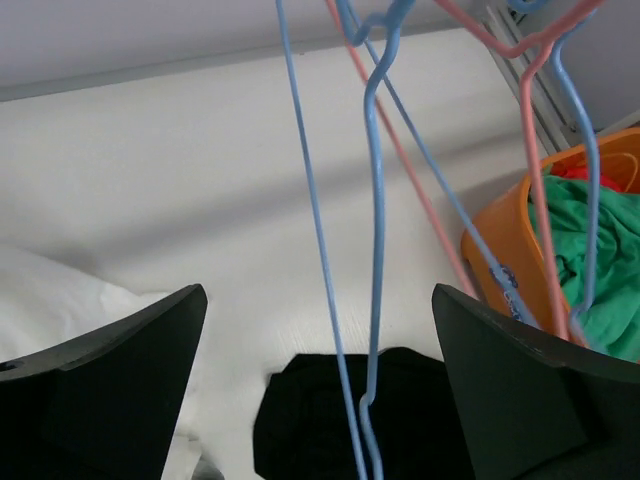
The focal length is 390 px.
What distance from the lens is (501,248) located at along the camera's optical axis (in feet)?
1.580

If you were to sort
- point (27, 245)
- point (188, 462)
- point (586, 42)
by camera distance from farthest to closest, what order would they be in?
point (586, 42), point (27, 245), point (188, 462)

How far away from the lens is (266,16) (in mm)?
553

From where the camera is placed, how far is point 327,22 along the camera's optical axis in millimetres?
602

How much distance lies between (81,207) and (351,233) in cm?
35.5

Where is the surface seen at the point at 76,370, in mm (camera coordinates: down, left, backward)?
(23, 46, -73)

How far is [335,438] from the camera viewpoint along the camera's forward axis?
45.5 cm

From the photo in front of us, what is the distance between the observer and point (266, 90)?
588 mm

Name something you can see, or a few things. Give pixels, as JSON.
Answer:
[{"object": "blue hanger", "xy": [379, 204]}]

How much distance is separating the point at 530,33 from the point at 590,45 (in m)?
0.123

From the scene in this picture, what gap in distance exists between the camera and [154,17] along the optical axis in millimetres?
489

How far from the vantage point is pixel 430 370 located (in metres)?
0.512

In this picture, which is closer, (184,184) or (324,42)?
(184,184)

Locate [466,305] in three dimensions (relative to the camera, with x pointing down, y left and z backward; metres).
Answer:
(0.018, -0.043, -0.117)

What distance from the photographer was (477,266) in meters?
0.547

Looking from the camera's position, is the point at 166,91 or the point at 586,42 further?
the point at 586,42

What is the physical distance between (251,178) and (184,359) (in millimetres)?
444

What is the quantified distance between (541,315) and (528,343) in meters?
0.423
